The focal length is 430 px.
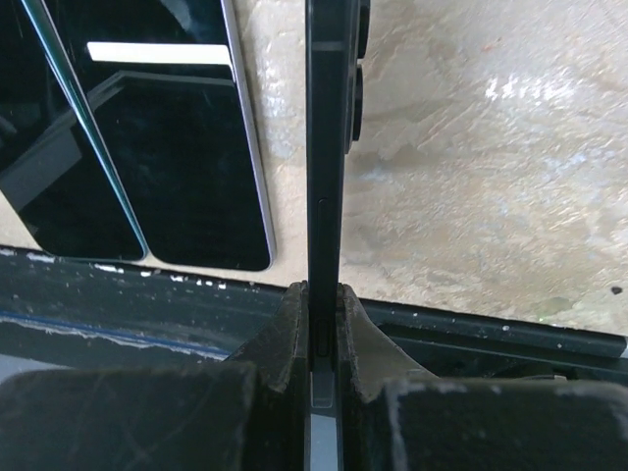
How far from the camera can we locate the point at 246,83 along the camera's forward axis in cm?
16.9

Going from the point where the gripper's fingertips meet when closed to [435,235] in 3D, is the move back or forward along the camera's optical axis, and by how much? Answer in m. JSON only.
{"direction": "forward", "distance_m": 0.051}

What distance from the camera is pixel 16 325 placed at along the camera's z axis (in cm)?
30.5

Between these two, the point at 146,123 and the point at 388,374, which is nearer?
the point at 388,374

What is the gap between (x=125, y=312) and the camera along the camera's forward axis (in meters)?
0.277

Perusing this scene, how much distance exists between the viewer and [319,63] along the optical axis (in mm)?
74

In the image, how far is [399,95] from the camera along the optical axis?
6.44 inches

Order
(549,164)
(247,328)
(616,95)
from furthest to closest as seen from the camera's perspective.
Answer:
1. (247,328)
2. (549,164)
3. (616,95)

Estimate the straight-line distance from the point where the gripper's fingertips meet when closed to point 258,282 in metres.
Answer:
0.100

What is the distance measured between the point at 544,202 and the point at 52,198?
0.777 ft

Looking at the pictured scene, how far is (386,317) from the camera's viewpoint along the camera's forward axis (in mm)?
235

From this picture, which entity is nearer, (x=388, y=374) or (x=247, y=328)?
(x=388, y=374)

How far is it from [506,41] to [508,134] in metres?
0.035

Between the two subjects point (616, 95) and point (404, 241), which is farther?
point (404, 241)

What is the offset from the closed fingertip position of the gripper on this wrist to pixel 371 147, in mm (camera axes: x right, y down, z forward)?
(21, -65, 31)

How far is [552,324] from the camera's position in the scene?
0.219 metres

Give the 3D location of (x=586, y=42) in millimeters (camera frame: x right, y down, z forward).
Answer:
(92, -65, 140)

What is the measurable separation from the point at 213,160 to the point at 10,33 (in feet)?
0.295

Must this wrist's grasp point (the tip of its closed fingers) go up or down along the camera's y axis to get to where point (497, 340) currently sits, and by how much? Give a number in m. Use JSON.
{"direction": "down", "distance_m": 0.030}

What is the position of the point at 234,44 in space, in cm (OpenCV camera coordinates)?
(-2.9, -7.0, 15.7)

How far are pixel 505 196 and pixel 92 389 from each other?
0.180m

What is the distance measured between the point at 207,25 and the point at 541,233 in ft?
0.533

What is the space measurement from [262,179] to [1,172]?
0.136 meters

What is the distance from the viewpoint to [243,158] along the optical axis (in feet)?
0.606

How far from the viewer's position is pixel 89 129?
190 mm

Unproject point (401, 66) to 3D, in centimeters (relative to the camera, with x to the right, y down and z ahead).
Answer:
(3.3, -6.3, 15.7)

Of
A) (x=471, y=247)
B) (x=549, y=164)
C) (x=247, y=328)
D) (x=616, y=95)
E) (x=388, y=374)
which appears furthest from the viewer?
(x=247, y=328)
